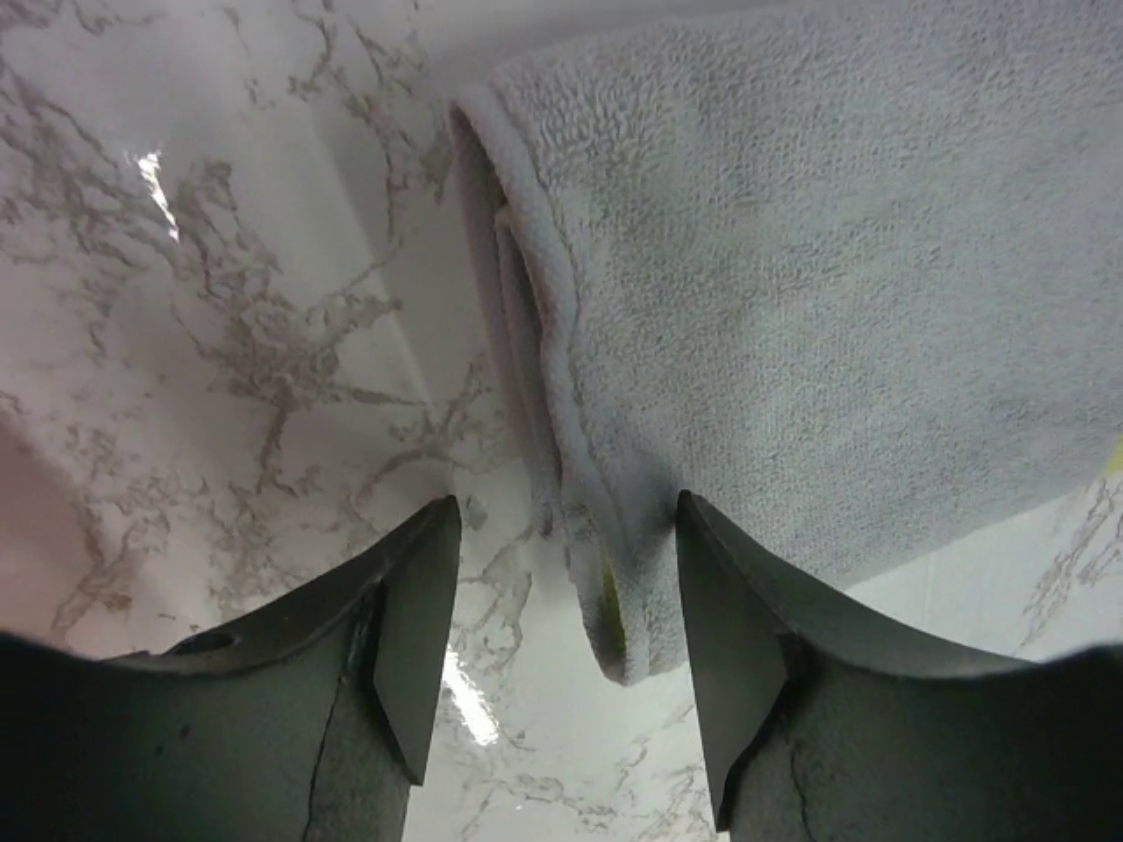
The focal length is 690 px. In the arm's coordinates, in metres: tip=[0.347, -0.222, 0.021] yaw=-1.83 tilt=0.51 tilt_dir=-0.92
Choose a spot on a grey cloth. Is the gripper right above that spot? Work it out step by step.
Grey cloth: pixel (797, 249)
Where the gripper would land: (564, 509)
Gap right in the image ≈ 0.044 m
Gap up in the image ≈ 0.055 m
Image right, in the arm's axes = (cos(yaw), sin(yaw)) = (cos(-1.83), sin(-1.83)) = (-0.256, -0.967)
Image up, in the arm's axes = (-sin(yaw), cos(yaw)) = (0.967, -0.256)
Move = gap right × image right + gap up × image up = 0.044 × (-0.256, -0.967) + 0.055 × (0.967, -0.256) = (0.042, -0.057) m
Goal = tip + move = (0.347, -0.222) + (0.042, -0.057) = (0.389, -0.279) m
Distance to move = √(0.042² + (-0.057)²) = 0.071 m
Lined up (within 0.02 m)? 0.071 ≥ 0.02, so no
